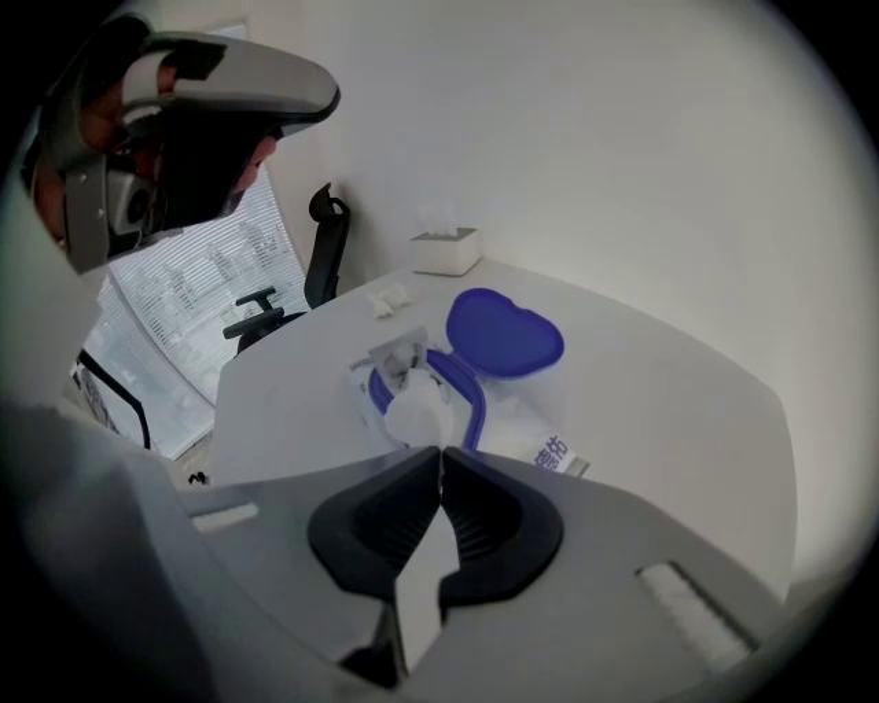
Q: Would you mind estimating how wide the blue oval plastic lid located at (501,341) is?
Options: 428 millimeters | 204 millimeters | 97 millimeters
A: 97 millimeters
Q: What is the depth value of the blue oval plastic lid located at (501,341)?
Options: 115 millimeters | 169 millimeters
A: 169 millimeters
